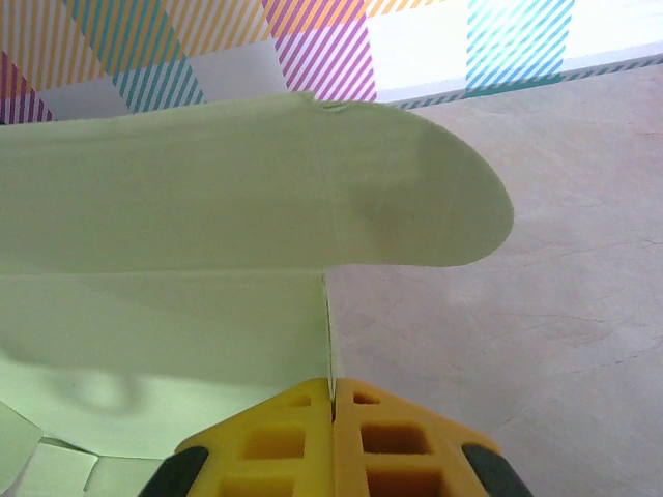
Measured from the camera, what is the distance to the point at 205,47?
384mm

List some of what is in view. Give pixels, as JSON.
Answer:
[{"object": "paper box", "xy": [207, 206]}]

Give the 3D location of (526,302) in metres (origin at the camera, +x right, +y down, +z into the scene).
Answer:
(0.117, 0.031, 0.236)

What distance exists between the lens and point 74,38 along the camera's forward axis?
0.382m

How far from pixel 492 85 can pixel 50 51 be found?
435mm

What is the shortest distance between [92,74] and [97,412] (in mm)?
385

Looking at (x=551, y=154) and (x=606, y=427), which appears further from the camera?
(x=551, y=154)

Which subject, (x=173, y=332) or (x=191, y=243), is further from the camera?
(x=173, y=332)

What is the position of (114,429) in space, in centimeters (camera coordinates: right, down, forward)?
(-8.2, 6.9, 15.5)

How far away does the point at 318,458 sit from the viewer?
60 mm

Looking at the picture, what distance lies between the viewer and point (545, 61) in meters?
0.383

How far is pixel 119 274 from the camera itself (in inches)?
3.62

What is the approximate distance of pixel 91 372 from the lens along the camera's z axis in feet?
0.416

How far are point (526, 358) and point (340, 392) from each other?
0.564 ft

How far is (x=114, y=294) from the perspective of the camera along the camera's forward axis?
98mm

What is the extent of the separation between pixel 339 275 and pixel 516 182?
0.490 feet

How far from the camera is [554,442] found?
18.8 cm

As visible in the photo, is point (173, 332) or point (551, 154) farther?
point (551, 154)
